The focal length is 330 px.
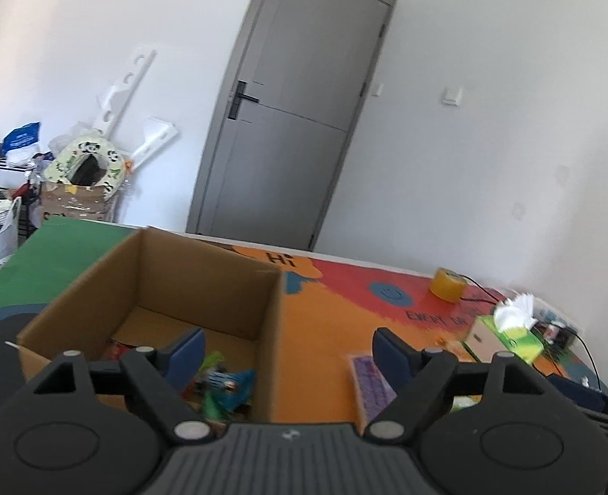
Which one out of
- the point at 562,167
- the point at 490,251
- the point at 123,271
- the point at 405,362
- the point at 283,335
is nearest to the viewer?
the point at 405,362

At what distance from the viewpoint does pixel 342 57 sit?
5.806 ft

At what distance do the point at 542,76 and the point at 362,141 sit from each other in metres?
1.17

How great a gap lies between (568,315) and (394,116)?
4.226ft

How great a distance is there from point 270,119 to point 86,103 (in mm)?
1070

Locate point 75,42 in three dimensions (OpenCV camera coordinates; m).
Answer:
(-1.231, -1.138, 1.232)

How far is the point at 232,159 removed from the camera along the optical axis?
184.7 centimetres

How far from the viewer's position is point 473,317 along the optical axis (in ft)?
2.06

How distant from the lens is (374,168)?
1721mm

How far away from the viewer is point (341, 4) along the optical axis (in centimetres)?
161.1

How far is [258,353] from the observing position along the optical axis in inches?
12.43

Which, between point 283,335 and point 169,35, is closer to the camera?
point 283,335

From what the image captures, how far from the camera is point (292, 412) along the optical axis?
0.28 meters

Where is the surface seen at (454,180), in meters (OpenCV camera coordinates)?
(0.586, -0.260, 1.185)

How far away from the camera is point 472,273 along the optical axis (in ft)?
3.43

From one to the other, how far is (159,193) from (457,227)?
1.56 m

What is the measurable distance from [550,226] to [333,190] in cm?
146.5

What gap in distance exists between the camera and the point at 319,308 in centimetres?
47.7

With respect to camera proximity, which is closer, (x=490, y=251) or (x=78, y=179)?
(x=490, y=251)

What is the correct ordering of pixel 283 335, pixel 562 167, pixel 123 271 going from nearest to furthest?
pixel 123 271 < pixel 283 335 < pixel 562 167

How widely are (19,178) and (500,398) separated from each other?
6.744 feet

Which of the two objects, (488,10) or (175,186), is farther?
(175,186)

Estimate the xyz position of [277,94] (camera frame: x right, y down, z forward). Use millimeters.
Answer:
(-145, -877, 1764)
